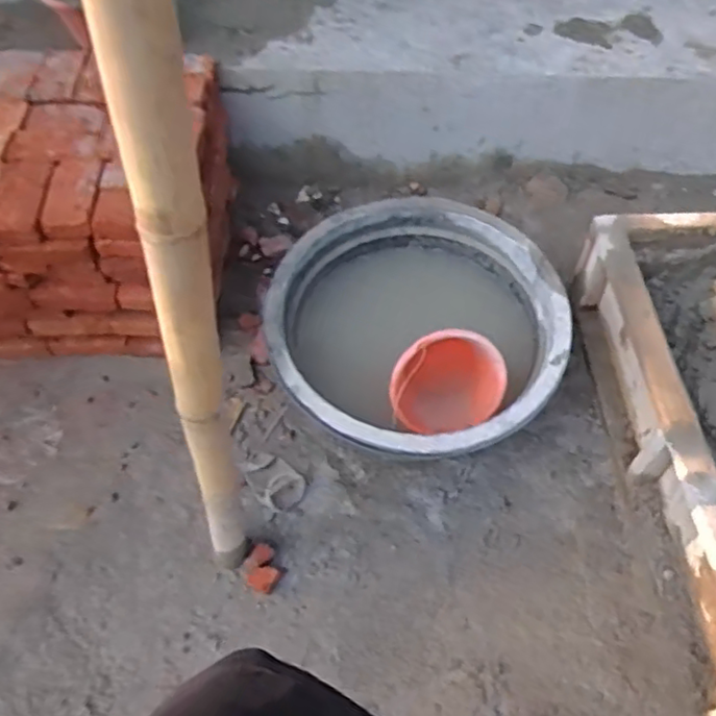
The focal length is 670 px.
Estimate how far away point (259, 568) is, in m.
1.45
